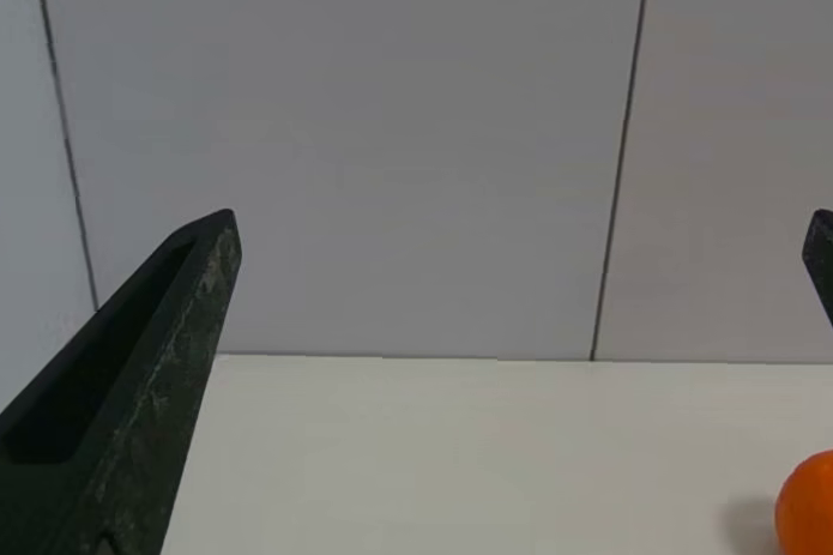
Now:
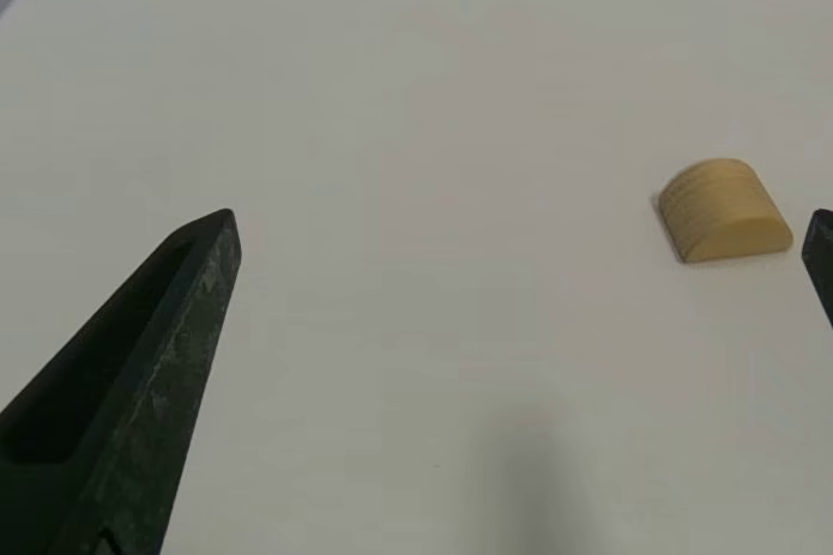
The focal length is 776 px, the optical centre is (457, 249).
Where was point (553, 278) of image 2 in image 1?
out of view
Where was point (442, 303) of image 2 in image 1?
out of view
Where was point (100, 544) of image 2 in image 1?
on the gripper
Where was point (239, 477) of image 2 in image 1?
out of view
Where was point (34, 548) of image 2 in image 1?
on the gripper
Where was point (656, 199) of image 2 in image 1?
out of view
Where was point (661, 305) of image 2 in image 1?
out of view
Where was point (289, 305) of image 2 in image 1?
out of view
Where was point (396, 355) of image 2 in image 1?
out of view
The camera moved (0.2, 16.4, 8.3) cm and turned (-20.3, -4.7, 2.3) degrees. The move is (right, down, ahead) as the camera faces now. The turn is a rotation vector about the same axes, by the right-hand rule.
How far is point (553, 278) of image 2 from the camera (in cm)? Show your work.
Same point in image 1: out of view, so can't triangulate
Depth ≈ 24.7 cm
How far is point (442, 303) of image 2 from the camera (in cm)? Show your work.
Same point in image 1: out of view, so can't triangulate
Depth ≈ 24.2 cm
